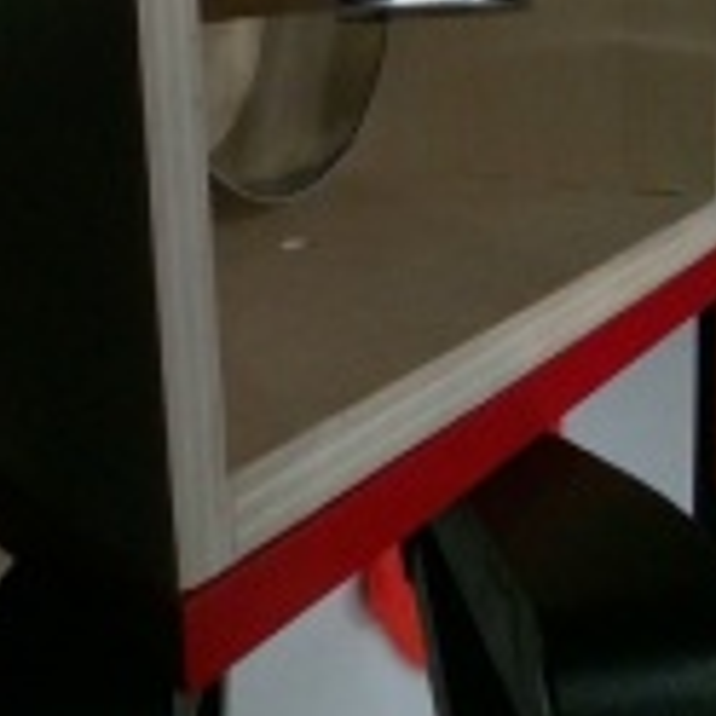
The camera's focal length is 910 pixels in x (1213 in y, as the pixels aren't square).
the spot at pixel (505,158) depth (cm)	16
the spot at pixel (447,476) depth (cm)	10
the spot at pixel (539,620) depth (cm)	8
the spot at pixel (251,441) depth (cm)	8
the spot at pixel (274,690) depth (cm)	21
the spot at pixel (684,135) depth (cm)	14
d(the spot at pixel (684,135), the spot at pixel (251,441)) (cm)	9
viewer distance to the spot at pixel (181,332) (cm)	7
